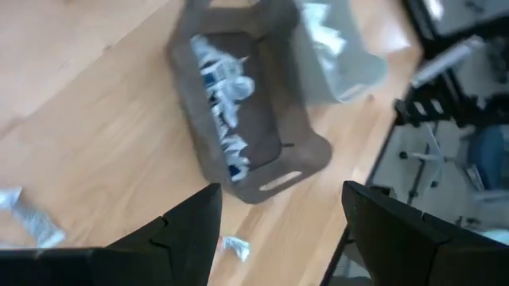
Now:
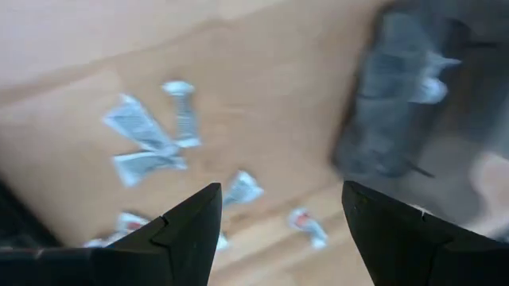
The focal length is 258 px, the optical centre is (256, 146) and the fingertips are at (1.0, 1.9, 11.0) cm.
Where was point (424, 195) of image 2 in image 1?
[301, 160]
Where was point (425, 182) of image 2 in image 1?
[297, 152]
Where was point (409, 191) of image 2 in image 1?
[288, 161]
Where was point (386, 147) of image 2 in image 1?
[243, 142]
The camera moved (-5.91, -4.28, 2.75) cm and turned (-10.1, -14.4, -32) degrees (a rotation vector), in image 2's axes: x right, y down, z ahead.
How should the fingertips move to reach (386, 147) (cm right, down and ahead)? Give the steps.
Same point in image 1: (243, 142)
Lens distortion: small
Corrected for the turn = (243, 142) rotated by (10.1, 14.4, 32) degrees = (323, 109)
Parallax in x = 323 − 386 = -63 px
Pixels from centre = 323 − 256 = 67 px
Depth = (focal length × move right − pixels from centre × move ahead) ÷ parallax = (258 × (-5.91) − 67 × 2.75) ÷ (-63) = (-1524.78 − 184.25) ÷ (-63) = -1709.03 ÷ (-63) = 27.1 cm
Right of the camera = (x − centre x) × depth ÷ focal length = (386 − 256) × 27.1 ÷ 258 = 13.7 cm
Down from the camera = (y − centre y) × depth ÷ focal length = (147 − 146) × 27.1 ÷ 258 = 0.1 cm
Offset = (right, down, depth) − fingertips = (13.7, 0.1, 27.1) − (1.0, 1.9, 11.0) = (12.7, -1.8, 16.1) cm
Between the fingers? no
